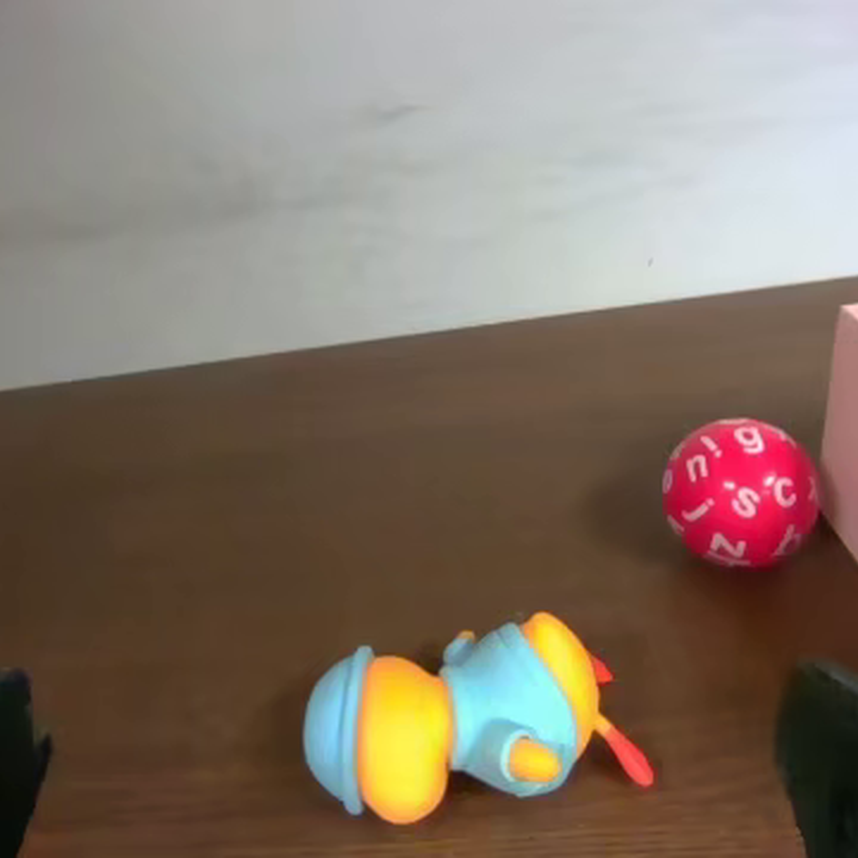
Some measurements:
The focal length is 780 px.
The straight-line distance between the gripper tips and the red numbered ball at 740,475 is 26 centimetres.
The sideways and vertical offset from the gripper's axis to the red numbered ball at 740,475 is 13 centimetres right and 8 centimetres down.
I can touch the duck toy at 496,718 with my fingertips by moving 3 centimetres right, 12 centimetres down and 11 centimetres forward.
